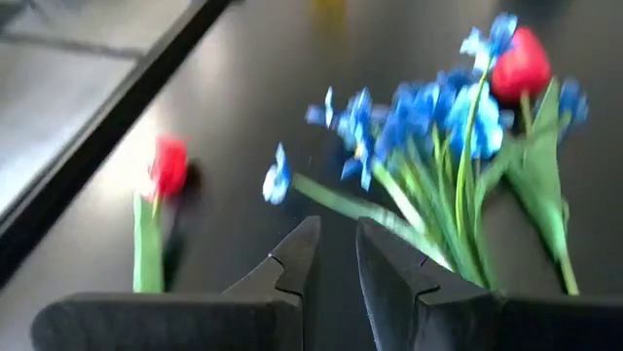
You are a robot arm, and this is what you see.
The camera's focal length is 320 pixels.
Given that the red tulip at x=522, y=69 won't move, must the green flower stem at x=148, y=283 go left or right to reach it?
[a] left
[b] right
[b]
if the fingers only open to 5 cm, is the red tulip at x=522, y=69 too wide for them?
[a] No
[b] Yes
[a]
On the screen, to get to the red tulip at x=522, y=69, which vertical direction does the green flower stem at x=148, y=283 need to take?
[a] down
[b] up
[b]
